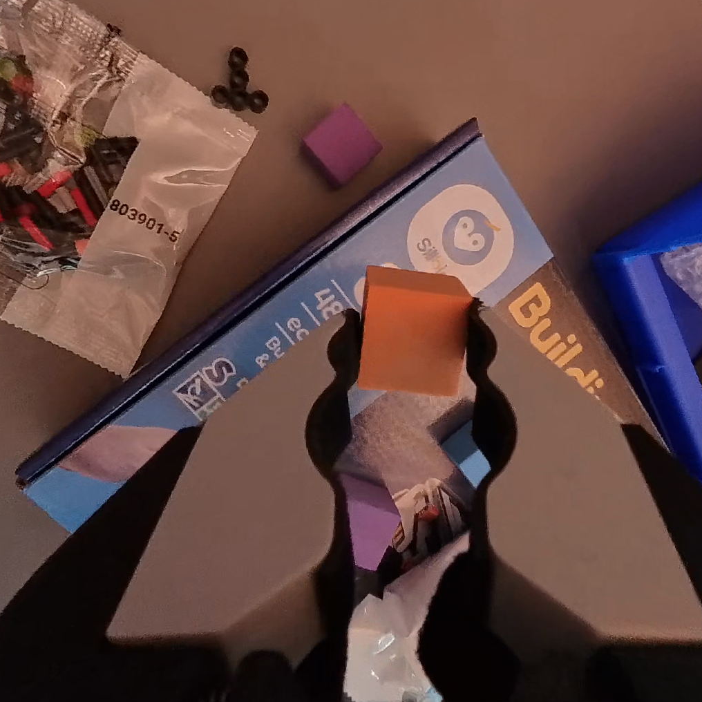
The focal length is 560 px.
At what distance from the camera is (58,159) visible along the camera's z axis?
250mm

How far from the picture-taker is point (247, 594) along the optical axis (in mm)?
67

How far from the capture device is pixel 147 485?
8.5 cm

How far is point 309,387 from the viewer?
103 mm

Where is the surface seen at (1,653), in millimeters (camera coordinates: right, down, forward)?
(-37, 33, 64)

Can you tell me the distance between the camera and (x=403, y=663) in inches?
8.98

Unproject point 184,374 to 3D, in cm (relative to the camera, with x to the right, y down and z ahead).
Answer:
(-6.1, 1.0, 22.2)

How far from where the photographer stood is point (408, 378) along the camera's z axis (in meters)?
0.136

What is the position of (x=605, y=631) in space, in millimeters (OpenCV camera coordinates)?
(29, 32, 59)

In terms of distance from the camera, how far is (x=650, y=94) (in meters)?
0.282

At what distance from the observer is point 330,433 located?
101 millimetres

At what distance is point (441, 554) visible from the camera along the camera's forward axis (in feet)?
0.748
